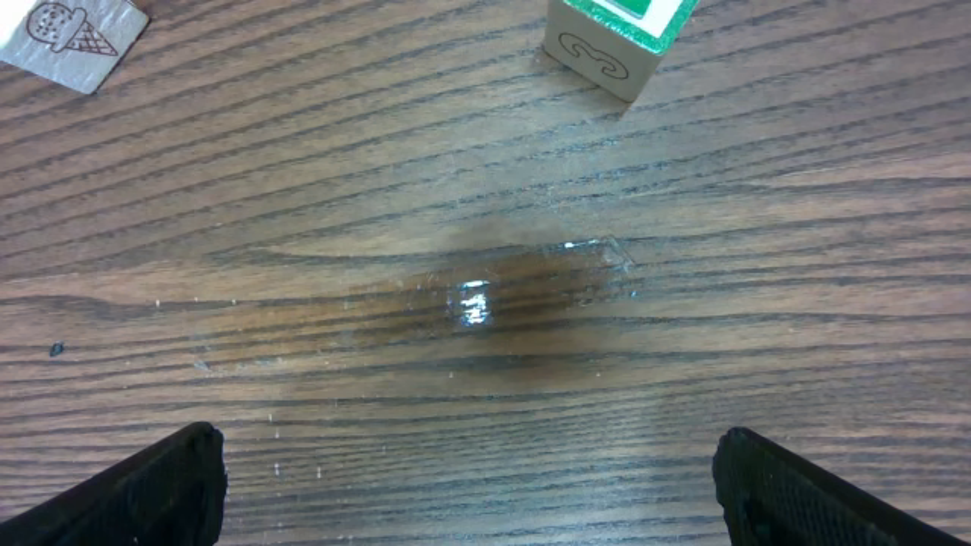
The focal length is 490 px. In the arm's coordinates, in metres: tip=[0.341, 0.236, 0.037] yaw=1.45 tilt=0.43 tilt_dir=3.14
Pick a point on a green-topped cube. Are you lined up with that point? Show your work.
Green-topped cube: pixel (616, 37)
Spot straight below the gripper: (489, 394)
Gap right in the image ≈ 0.028 m
Gap up in the image ≈ 0.086 m
Image right, in the arm's axes = (cos(yaw), sin(yaw)) = (cos(1.45), sin(1.45)) = (0.121, 0.993)
Image up, in the arm's axes = (-sin(yaw), cos(yaw)) = (-0.993, 0.121)
Move = gap right × image right + gap up × image up = 0.028 × (0.121, 0.993) + 0.086 × (-0.993, 0.121) = (-0.082, 0.038) m
Goal = tip + move = (0.341, 0.236) + (-0.082, 0.038) = (0.259, 0.274) m
Distance to move = √((-0.082)² + 0.038²) = 0.090 m
Lined up (within 0.02 m)? 0.090 ≥ 0.02, so no
